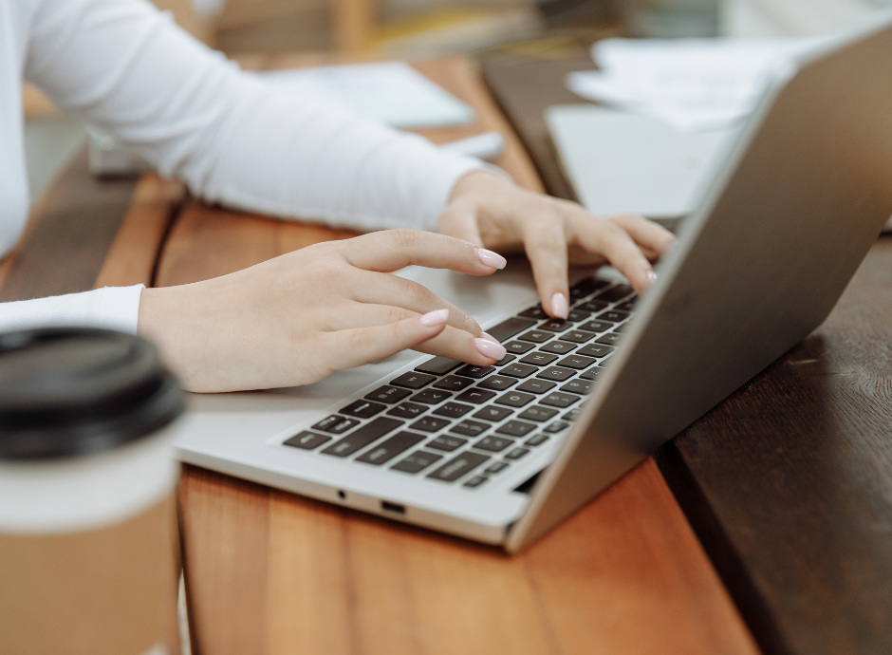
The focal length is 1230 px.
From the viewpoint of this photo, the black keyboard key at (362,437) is 53.2 cm away.
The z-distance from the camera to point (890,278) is 70.5 cm.
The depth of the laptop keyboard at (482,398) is 55.9 cm.
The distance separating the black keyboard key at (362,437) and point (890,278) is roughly 34.7 cm.
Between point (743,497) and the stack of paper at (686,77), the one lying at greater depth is the stack of paper at (686,77).
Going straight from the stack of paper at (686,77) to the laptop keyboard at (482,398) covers 62.3 cm.
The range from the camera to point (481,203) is 73.8 cm.
